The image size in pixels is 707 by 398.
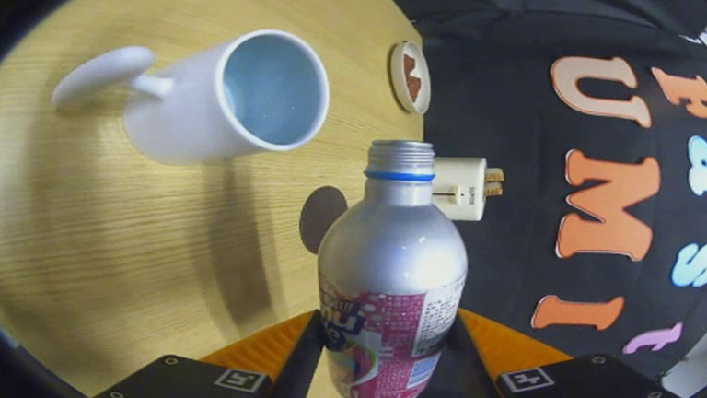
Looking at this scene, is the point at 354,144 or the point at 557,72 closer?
the point at 354,144

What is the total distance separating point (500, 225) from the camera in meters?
0.723

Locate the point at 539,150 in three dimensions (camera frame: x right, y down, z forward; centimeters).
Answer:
(50.4, -15.5, 68.3)

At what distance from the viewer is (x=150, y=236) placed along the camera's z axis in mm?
149

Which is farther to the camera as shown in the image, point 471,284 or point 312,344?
point 471,284

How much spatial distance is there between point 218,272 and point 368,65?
43.7 centimetres

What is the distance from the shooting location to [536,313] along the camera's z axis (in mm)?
630

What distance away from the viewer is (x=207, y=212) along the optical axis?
0.647 ft

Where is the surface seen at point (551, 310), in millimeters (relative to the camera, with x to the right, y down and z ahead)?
(524, 343, 607)

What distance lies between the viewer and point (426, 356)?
11.8 cm

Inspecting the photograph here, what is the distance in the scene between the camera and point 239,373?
0.246 ft

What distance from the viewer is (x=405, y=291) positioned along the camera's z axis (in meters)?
0.104

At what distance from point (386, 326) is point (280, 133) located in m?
0.139

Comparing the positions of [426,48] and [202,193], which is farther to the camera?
[426,48]

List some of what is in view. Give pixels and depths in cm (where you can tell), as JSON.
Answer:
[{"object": "silver bottle", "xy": [391, 273], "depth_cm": 10.4}, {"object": "wooden desk", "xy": [85, 254]}, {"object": "white cup", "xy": [214, 102], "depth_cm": 10.8}]

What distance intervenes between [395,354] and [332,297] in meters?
0.041

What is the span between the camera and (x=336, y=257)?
0.115 metres

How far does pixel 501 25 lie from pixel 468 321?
41.37 inches
